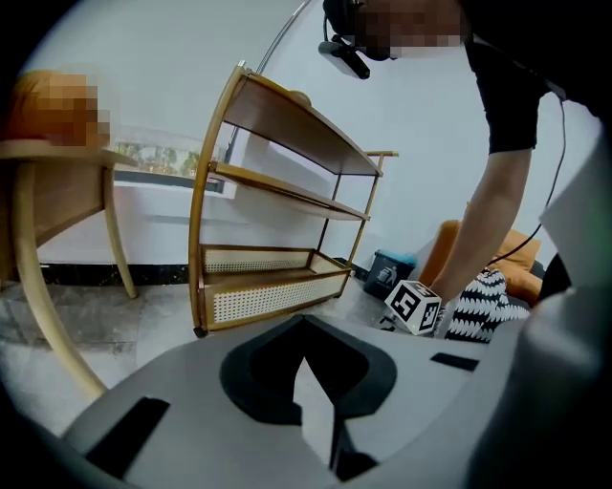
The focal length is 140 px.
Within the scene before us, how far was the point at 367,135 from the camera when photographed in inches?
35.84

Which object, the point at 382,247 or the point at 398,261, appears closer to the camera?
the point at 398,261

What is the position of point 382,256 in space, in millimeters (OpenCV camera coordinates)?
(498, 76, 863)

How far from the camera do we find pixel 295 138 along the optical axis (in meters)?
0.457

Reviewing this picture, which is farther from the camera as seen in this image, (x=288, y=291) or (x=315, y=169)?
(x=315, y=169)

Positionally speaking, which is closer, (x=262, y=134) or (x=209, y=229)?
(x=262, y=134)

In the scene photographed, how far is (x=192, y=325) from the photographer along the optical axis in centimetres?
35.6

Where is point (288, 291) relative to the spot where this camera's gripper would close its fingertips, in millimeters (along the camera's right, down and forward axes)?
(-63, 107, 363)

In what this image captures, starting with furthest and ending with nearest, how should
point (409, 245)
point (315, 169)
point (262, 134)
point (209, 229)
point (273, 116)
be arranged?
1. point (409, 245)
2. point (315, 169)
3. point (209, 229)
4. point (262, 134)
5. point (273, 116)

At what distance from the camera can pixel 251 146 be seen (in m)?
0.482

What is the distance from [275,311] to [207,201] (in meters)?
0.476

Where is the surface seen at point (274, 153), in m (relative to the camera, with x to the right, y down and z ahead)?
(-0.130, -0.401, 0.562)

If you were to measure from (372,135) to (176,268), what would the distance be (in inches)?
60.22

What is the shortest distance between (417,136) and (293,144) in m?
1.141

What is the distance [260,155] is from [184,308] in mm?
653

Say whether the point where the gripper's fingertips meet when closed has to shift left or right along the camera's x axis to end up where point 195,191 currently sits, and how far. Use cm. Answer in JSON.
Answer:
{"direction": "left", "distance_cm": 22.1}

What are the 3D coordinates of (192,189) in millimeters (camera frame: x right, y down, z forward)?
(-576, -284, 607)

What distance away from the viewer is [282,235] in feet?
2.538

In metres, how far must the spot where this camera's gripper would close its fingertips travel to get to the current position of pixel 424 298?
0.217

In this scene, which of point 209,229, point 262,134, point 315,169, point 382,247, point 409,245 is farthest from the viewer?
point 382,247

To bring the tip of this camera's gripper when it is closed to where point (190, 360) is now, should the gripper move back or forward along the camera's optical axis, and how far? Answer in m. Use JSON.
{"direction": "back", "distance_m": 0.061}

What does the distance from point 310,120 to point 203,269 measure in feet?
2.190

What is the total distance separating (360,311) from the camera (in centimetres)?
69.1

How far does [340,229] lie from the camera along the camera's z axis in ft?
3.804

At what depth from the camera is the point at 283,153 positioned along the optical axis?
0.591 m

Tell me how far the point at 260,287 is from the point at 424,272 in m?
0.527

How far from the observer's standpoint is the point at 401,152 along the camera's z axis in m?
0.944
